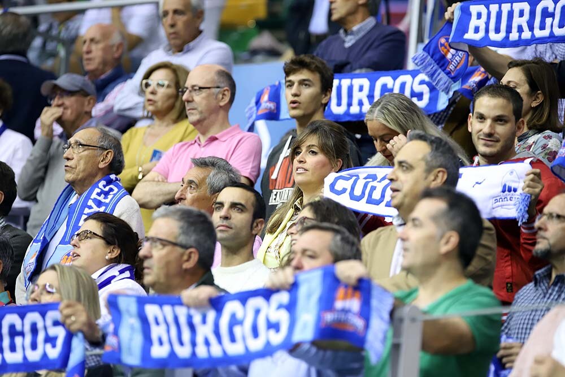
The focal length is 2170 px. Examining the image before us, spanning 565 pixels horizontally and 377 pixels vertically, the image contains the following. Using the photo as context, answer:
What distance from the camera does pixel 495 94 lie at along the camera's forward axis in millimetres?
11023

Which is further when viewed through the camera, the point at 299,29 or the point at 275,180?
the point at 299,29

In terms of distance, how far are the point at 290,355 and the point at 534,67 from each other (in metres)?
4.31

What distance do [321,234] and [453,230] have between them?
28.4 inches

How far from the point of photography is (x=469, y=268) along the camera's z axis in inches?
346

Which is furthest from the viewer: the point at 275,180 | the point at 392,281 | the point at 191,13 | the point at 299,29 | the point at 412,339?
the point at 299,29

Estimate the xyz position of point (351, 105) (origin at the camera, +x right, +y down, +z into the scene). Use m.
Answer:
(0.46, -0.55, 14.42)

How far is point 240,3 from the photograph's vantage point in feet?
80.2

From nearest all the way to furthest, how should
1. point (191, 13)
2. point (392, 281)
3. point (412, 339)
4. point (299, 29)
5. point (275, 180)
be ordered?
1. point (412, 339)
2. point (392, 281)
3. point (275, 180)
4. point (191, 13)
5. point (299, 29)

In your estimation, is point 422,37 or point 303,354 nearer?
point 303,354

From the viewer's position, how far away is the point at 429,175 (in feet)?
30.0

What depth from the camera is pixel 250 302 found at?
793 cm

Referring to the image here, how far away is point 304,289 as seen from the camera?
761cm

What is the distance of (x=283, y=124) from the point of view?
18.2 meters

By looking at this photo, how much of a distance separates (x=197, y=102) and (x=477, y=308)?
6.91 metres

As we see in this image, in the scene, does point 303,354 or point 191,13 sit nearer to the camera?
point 303,354

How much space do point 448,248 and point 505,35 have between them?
4.92 m

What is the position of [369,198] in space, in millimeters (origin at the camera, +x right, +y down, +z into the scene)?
(439, 49, 10953)

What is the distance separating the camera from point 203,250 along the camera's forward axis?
920cm

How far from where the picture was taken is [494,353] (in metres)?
8.09

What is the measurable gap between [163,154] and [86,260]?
12.8 ft

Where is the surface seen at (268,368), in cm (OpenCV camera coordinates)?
(-6, 73, 872)

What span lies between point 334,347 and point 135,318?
38.8 inches
